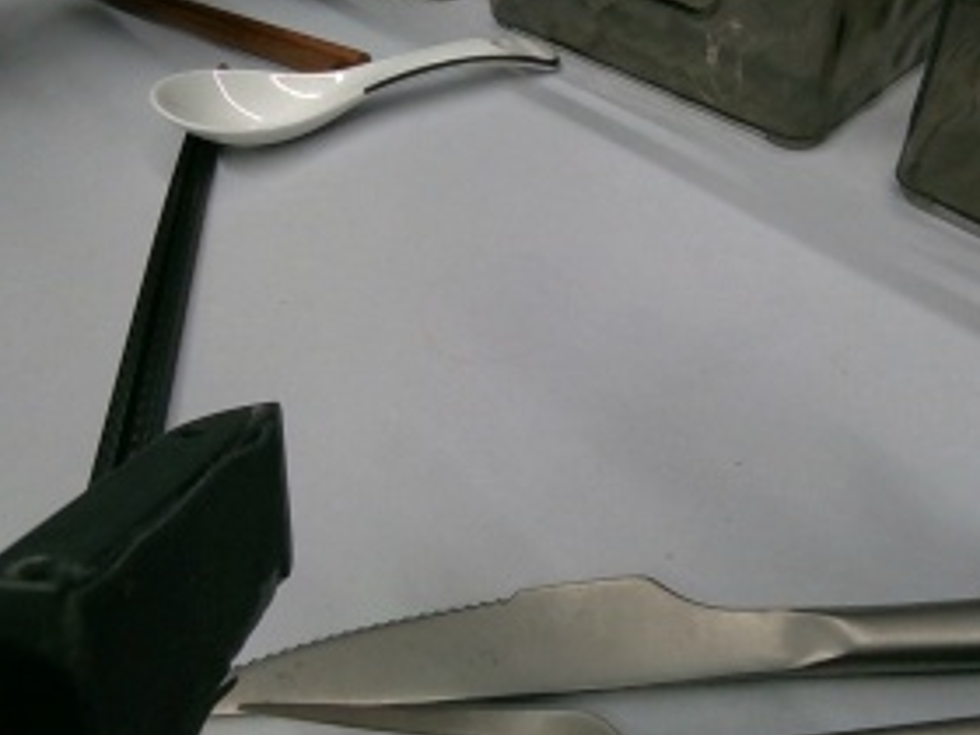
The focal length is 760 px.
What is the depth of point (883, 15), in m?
0.21
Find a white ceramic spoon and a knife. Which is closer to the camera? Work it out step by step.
White ceramic spoon: pixel (239, 106), depth ~ 25.6 cm
Knife: pixel (607, 631), depth ~ 13.9 cm
Comparison: 13.9 < 25.6
Closer to the camera: knife
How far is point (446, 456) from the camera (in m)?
0.17
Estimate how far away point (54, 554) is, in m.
0.06
